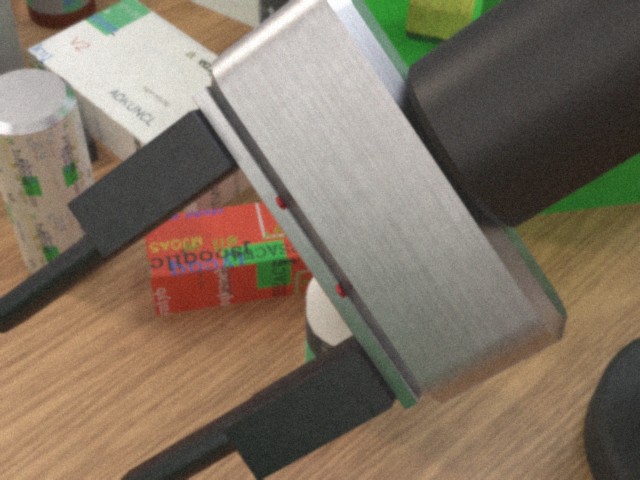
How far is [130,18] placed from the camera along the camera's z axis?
708 millimetres

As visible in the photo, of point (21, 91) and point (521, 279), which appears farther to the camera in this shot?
point (21, 91)

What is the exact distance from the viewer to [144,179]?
0.306 metres

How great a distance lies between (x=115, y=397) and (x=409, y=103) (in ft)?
1.063

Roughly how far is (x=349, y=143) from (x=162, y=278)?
289 mm

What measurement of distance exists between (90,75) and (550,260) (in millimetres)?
341

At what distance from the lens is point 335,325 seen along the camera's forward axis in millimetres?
476

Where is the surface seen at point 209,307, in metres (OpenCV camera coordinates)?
(-0.068, 0.042, 0.583)

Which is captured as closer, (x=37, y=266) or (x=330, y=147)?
(x=330, y=147)

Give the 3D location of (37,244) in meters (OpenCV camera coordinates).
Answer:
(-0.168, 0.003, 0.561)

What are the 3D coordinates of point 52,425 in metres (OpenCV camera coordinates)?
(-0.150, 0.104, 0.529)

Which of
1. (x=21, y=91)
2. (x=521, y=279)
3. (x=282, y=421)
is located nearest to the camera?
(x=521, y=279)

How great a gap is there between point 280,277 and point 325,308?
0.337ft

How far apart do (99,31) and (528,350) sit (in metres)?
0.501

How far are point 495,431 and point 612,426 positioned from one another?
0.218ft

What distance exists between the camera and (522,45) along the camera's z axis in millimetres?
256

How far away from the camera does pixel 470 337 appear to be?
291 millimetres

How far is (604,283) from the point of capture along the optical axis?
0.605 metres

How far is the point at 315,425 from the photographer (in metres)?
0.310

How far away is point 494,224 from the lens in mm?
285

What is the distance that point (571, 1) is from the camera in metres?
0.252

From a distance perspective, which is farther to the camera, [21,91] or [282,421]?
[21,91]

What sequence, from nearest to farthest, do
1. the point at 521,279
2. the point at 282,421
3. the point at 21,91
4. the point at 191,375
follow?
the point at 521,279 → the point at 282,421 → the point at 21,91 → the point at 191,375
